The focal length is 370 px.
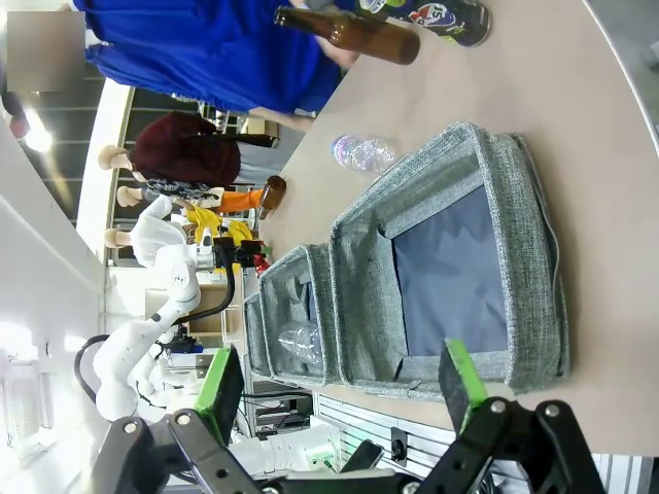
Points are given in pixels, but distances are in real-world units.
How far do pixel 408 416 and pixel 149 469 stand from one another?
17.27 inches

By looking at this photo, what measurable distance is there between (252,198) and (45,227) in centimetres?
211.2

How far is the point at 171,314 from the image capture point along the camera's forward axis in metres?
0.987

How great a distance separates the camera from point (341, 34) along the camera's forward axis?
40.9 cm

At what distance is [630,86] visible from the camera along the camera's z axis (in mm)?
192

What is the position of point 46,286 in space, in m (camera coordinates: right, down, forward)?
(-2.790, 0.327, 2.915)

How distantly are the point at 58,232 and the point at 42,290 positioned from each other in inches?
29.48

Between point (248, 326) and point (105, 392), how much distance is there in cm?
46.5

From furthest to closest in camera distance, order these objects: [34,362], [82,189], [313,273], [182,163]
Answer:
1. [82,189]
2. [34,362]
3. [182,163]
4. [313,273]

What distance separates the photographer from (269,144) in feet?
7.451

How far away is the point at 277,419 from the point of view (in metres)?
2.467

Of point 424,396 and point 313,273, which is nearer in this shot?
point 424,396

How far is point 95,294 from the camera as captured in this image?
471.7cm

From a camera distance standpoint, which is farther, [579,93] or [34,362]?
[34,362]

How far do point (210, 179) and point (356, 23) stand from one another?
200.5 centimetres

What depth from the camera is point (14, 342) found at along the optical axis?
2.104m

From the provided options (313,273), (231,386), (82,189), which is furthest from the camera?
(82,189)

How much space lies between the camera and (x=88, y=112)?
499.1cm

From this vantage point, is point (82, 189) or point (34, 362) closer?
point (34, 362)

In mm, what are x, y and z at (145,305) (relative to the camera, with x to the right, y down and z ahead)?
(-2977, 834, 5480)

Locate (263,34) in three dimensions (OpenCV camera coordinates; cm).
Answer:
(-13.4, -43.3, 64.4)

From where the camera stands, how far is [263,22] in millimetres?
626

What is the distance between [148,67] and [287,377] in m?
0.700
